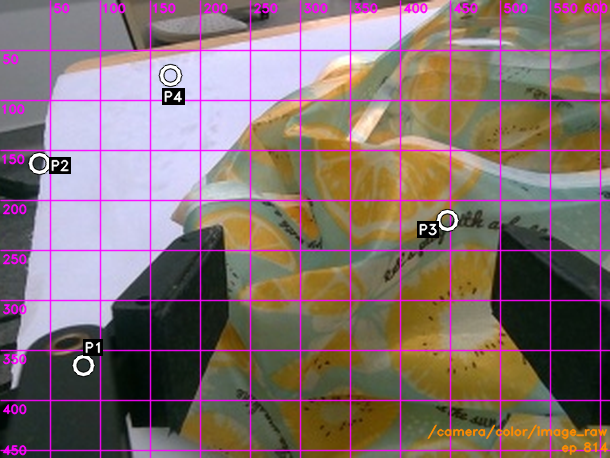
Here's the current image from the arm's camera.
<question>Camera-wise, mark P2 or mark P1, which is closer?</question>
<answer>Mark P1 is closer to the camera.</answer>
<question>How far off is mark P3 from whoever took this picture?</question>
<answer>The depth is 0.113 metres.</answer>
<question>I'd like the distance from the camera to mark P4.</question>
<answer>Approximately 0.410 metres.</answer>
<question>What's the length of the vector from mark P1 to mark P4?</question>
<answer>It's about 0.403 metres.</answer>
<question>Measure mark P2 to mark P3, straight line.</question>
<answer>Around 1.499 metres.</answer>
